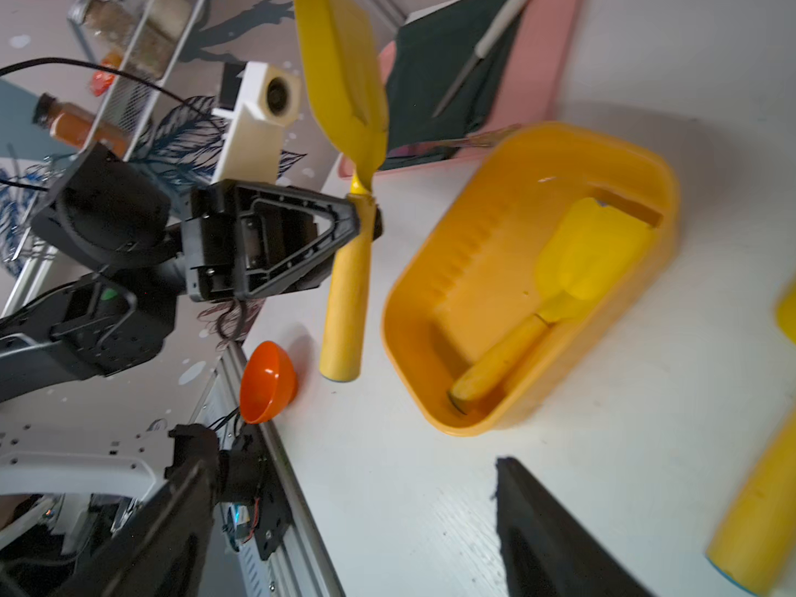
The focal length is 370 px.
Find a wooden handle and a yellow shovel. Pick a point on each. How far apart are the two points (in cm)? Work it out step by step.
Wooden handle: pixel (348, 297), depth ~ 19.2 cm
Yellow shovel: pixel (337, 44), depth ~ 16.7 cm
Gap in the image plane ~ 10.9 cm
Depth gap = 19.2 - 16.7 = 2.5 cm
Straight-line distance = sqrt(gap in the image plane**2 + depth gap**2) = sqrt(10.9**2 + 2.5**2) = 11.2 cm
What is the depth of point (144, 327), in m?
0.265
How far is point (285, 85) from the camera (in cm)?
22.8
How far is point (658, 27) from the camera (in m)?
0.341
